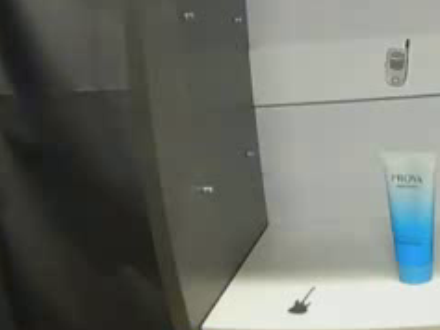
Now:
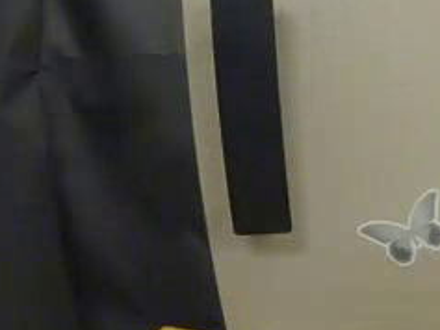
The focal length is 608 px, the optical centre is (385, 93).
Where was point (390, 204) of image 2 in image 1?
moved
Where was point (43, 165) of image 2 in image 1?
out of view
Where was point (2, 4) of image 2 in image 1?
out of view
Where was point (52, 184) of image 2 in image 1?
out of view
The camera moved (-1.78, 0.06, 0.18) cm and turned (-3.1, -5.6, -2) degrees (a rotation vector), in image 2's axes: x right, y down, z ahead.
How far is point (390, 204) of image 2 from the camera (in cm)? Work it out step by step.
In image 1: it moved, so can't triangulate
Depth ≈ 31.1 cm
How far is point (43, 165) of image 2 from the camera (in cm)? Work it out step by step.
In image 1: out of view, so can't triangulate
Depth ≈ 96.6 cm
